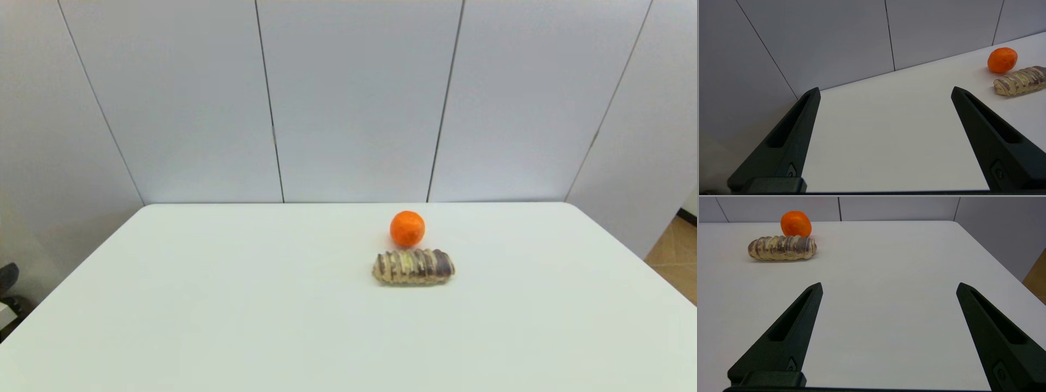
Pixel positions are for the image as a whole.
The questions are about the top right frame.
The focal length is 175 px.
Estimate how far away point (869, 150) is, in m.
0.438
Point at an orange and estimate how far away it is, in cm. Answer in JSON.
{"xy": [1002, 60], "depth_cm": 51.8}
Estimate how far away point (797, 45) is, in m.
0.568
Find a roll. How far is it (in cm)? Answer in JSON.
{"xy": [1020, 80], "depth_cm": 46.0}
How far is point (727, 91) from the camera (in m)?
0.623
